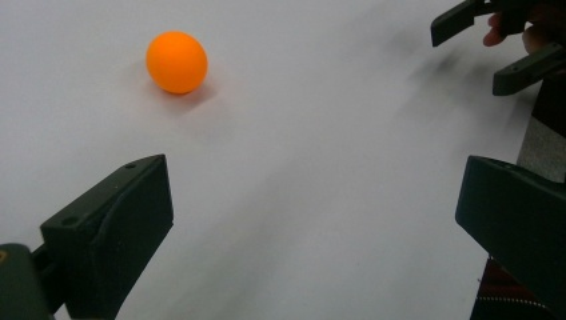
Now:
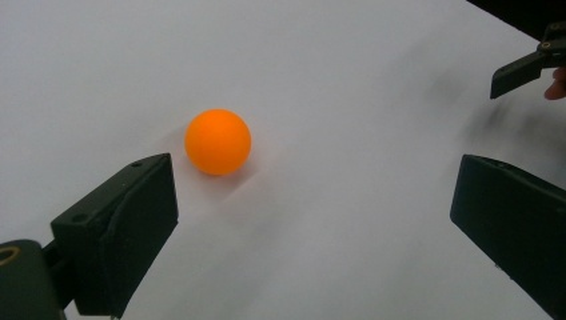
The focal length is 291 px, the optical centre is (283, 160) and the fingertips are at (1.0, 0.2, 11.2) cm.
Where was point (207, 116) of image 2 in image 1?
[166, 37]
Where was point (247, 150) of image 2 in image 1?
[204, 71]
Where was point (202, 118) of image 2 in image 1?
[161, 38]
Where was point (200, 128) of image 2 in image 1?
[160, 49]
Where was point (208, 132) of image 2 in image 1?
[168, 53]
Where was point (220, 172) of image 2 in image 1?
[181, 91]
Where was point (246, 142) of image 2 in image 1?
[203, 63]
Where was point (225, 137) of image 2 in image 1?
[183, 58]
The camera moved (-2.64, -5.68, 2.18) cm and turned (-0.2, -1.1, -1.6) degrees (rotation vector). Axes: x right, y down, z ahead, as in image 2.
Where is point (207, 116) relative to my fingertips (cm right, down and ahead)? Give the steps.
Match in image 1: (166, 37)
Lens distortion: small
With the camera's turn undone = (166, 37) rotated by (0.2, 1.1, 1.6) degrees = (176, 34)
Shift in y = 34 - 116 = -82 px
Pixels from centre = 34 - 160 = -126 px
Depth = (focal length * move down - pixels from centre * move ahead) / shift = (291 * (-5.68) - (-126) * 2.18) / (-82) = (-1652.88 - (-274.68)) / (-82) = -1378.2 / (-82) = 16.8 cm
Right of the camera = (x - centre x) * depth / focal length = (207 - 283) * 16.8 / 291 = -4.4 cm
Down from the camera = (y - centre y) * depth / focal length = (116 - 160) * 16.8 / 291 = -2.5 cm
Offset = (right, down, depth) - fingertips = (-4.4, -2.5, 16.8) - (1.0, 0.2, 11.2) = (-5.4, -2.7, 5.6) cm
Between the fingers? no
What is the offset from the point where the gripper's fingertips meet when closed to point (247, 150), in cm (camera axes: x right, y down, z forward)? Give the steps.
Match in image 1: (204, 71)
Lens distortion: small
With the camera's turn undone = (204, 71) rotated by (0.2, 1.1, 1.6) degrees = (212, 68)
Shift in y = 68 - 150 = -82 px
Pixels from centre = 68 - 160 = -92 px
Depth = (focal length * move down - pixels from centre * move ahead) / shift = (291 * (-5.68) - (-92) * 2.18) / (-82) = (-1652.88 - (-200.56)) / (-82) = -1452.32 / (-82) = 17.7 cm
Right of the camera = (x - centre x) * depth / focal length = (247 - 283) * 17.7 / 291 = -2.2 cm
Down from the camera = (y - centre y) * depth / focal length = (150 - 160) * 17.7 / 291 = -0.6 cm
Offset = (right, down, depth) - fingertips = (-2.2, -0.6, 17.7) - (1.0, 0.2, 11.2) = (-3.2, -0.8, 6.5) cm
Between the fingers? no
